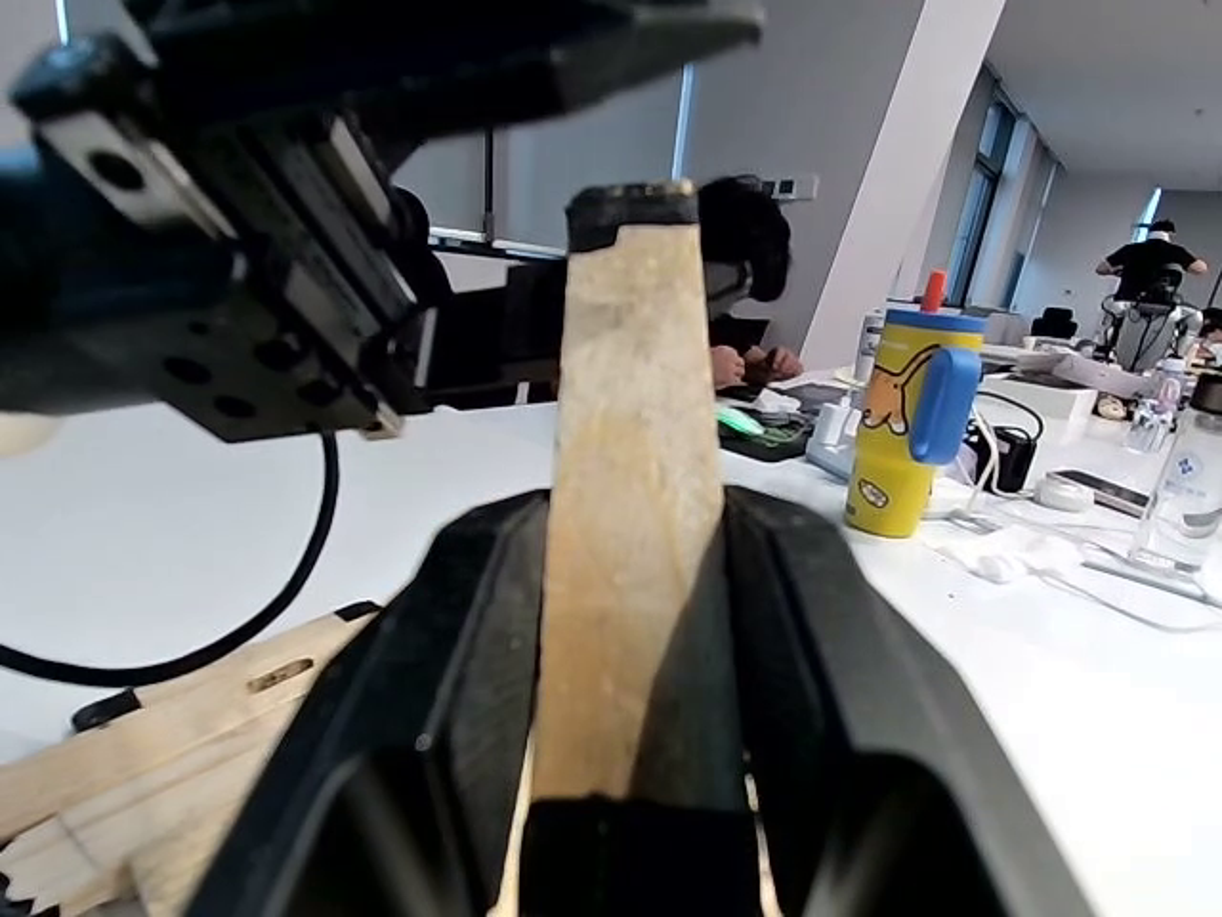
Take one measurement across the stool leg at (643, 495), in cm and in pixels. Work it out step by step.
True span ≈ 2.6 cm
Endpoints: (550, 495), (722, 495)
Span in the image = 722 − 550 = 172 px
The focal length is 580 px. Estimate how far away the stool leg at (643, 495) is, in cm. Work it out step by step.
Distance = focal length × true span ÷ span in the image = 580 × 2.6 ÷ 172 = 8.8 cm
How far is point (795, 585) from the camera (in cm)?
6.3
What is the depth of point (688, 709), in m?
0.072
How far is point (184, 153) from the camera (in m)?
0.104
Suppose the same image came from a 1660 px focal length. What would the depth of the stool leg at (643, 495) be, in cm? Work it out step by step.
Distance = focal length × true span ÷ span in the image = 1660 × 2.6 ÷ 172 = 25.1 cm
